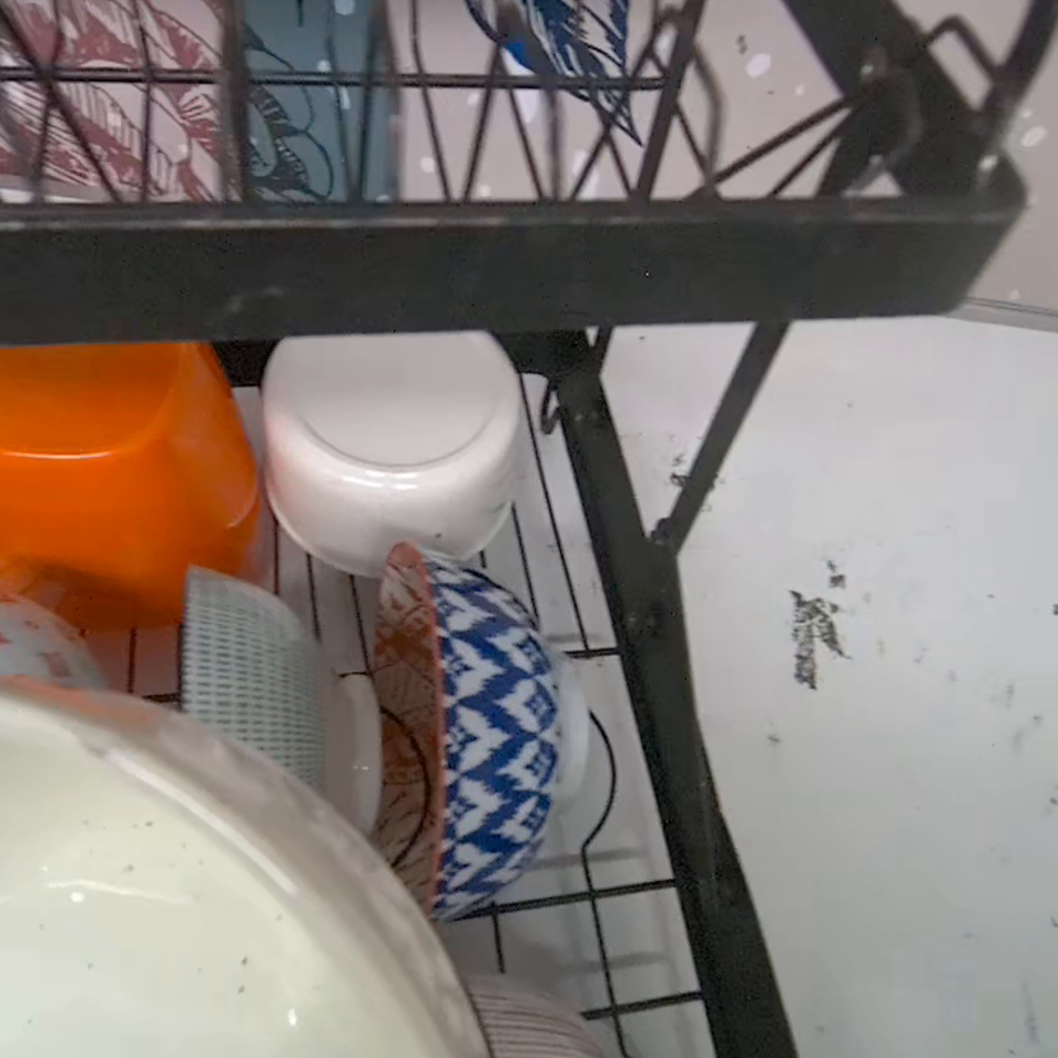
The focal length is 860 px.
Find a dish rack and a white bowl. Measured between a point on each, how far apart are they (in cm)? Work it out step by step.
Dish rack: pixel (8, 227), depth ≈ 10.4 cm
White bowl: pixel (399, 428), depth ≈ 32.2 cm
Offset in the image plane ≈ 3.8 cm
Depth offset = 32.2 - 10.4 = 21.8 cm
Distance = √(offset in the image plane² + depth offset²) = √(3.8² + 21.8²) = 22.1 cm
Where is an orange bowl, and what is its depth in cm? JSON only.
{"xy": [84, 444], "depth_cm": 27.4}
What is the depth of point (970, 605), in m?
0.41
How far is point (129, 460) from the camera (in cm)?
27.8
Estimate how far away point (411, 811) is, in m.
0.25
